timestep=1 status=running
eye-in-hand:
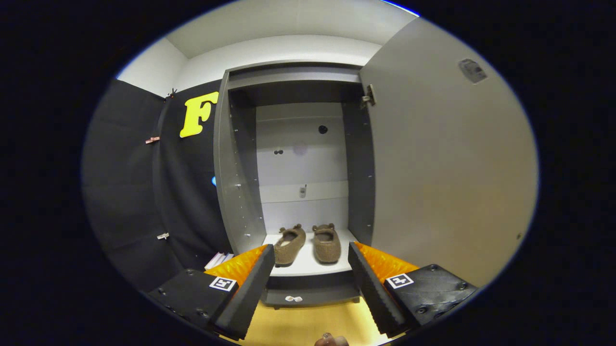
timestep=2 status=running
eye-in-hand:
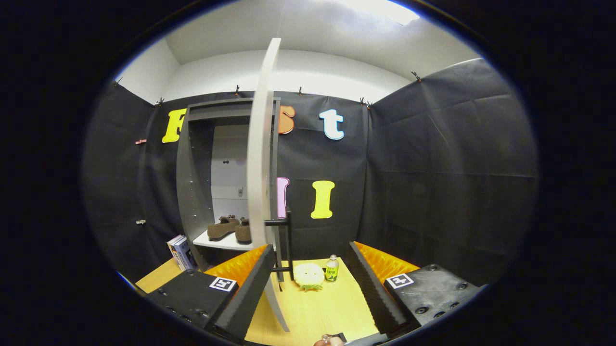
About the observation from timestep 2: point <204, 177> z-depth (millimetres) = 638
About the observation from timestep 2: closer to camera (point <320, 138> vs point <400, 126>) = point <400, 126>
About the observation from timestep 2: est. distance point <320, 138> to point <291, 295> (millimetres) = 1085
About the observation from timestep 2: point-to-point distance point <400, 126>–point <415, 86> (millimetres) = 338
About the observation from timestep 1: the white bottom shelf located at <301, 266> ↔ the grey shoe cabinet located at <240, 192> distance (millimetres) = 287
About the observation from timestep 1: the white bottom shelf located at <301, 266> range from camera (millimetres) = 372
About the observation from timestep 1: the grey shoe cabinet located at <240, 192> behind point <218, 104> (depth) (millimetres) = 130
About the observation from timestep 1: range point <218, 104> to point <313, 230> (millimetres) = 546
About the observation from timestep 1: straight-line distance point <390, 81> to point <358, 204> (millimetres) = 415
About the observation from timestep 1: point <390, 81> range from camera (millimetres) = 223
